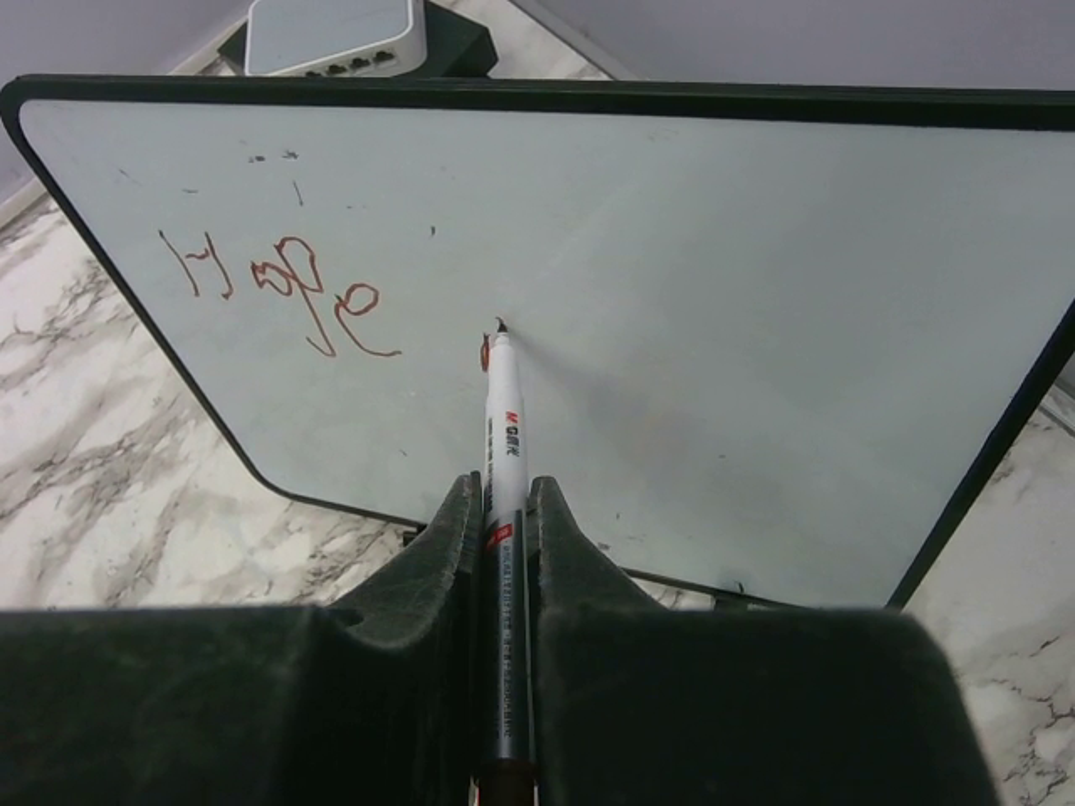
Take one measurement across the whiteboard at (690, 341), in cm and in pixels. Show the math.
Real span ≈ 28.6 cm
Edge pixels: (117, 279), (1024, 378)
Span in pixels = √((1024 − 117)² + (378 − 279)²) = 912 px
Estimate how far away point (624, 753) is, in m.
0.030
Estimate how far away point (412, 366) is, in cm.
22.8
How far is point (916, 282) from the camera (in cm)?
15.2
